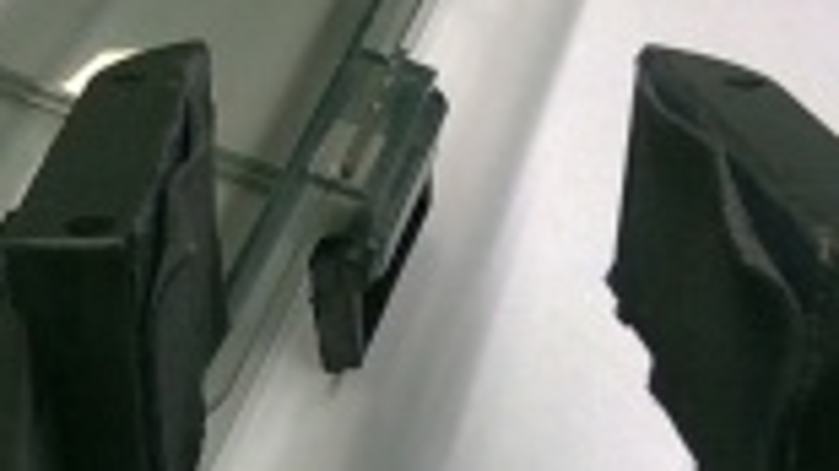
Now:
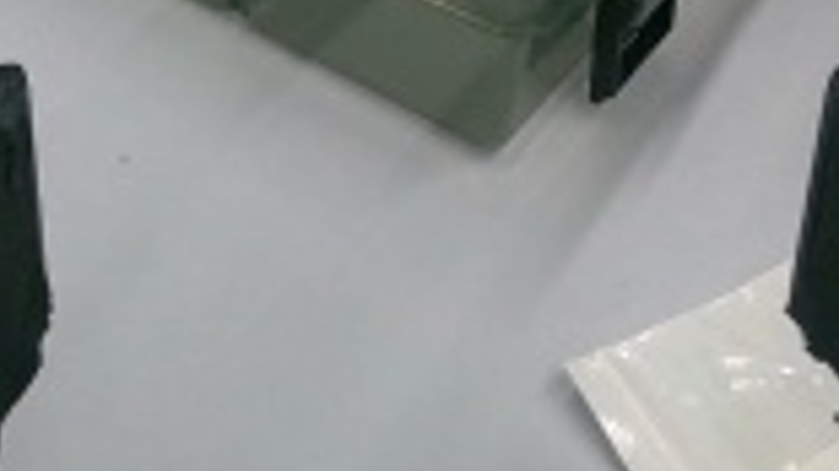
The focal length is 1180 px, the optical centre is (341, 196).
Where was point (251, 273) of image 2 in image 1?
out of view
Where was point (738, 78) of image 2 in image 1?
[540, 257]
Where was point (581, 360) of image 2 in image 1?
out of view
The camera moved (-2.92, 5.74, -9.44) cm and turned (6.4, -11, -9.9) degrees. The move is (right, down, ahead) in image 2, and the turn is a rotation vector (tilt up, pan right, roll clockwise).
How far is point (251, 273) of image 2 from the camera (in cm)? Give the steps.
Same point in image 1: out of view, so can't triangulate
Depth by eye ≈ 20.5 cm
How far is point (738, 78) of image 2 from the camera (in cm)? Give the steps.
Same point in image 1: (540, 257)
Lens distortion: small
Without the rotation = (540, 257) rotated by (-6.4, 11, 9.9) degrees = (761, 453)
Shift in y = 453 - 78 = 375 px
Pixels from centre = 453 - 196 = 257 px
Depth = (focal length · move down - pixels from centre · move ahead) / shift = (1180 · 5.74 - 257 · (-9.44)) / 375 = (6773.2 - (-2426.08)) / 375 = 9199.28 / 375 = 24.5 cm
